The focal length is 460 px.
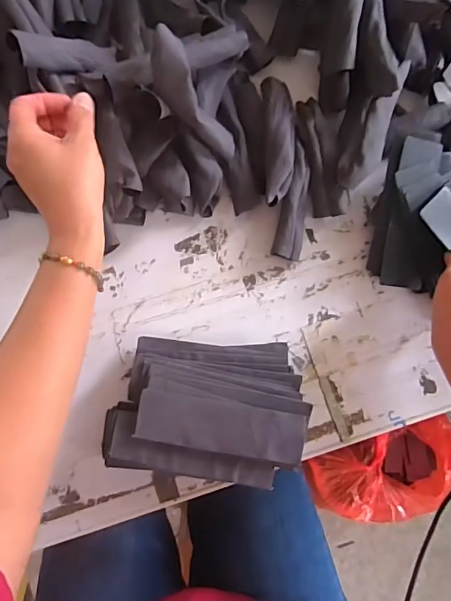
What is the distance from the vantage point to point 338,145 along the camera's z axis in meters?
0.498

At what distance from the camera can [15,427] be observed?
0.310 m

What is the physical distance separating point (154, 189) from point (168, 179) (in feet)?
0.082

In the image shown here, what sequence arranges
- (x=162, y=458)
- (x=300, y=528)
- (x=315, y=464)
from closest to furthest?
(x=162, y=458)
(x=300, y=528)
(x=315, y=464)

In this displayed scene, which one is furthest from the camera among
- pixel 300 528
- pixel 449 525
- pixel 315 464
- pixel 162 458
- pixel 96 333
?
pixel 449 525

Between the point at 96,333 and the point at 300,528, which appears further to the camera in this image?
the point at 300,528

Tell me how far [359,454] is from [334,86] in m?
0.763

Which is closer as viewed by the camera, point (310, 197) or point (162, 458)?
point (162, 458)

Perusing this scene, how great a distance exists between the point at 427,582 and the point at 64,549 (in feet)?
3.367

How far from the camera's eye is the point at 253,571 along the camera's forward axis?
519 millimetres

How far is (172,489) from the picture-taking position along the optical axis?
461mm

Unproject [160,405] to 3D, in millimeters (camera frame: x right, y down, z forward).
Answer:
(-60, 97, 418)

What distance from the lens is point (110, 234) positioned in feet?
1.582

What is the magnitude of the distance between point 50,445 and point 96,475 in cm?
15.4

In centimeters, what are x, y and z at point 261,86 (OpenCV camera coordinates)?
(3.8, -23.5, 52.3)

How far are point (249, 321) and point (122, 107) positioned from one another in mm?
261

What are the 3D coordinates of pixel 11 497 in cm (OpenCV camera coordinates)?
(-14.3, 13.2, 29.5)

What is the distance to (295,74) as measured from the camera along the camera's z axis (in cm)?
54.4

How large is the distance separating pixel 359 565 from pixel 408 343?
0.931 metres

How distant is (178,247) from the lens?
507mm

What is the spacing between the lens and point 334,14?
1.603 ft

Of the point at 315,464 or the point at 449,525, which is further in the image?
the point at 449,525

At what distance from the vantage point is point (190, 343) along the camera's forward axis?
1.548 ft
